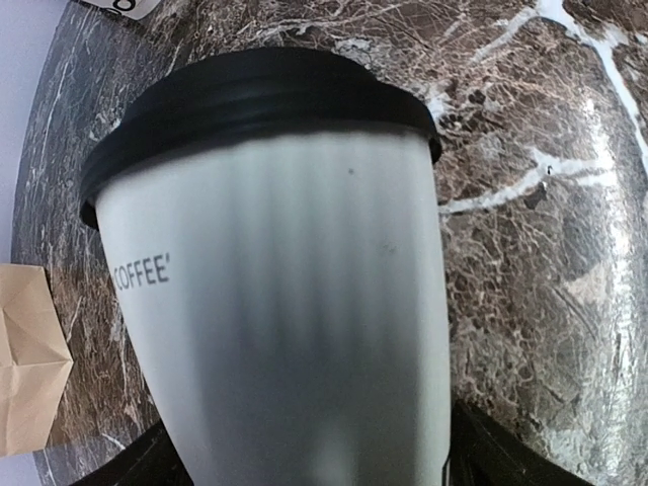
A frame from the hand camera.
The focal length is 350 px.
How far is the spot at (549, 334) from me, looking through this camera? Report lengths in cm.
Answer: It's 9 centimetres away.
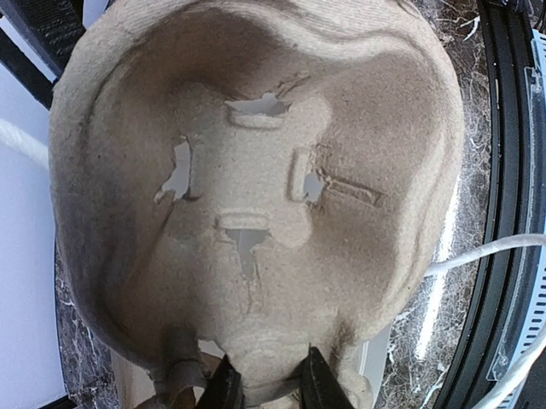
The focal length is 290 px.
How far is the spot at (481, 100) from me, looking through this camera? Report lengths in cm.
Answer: It's 27 centimetres away.
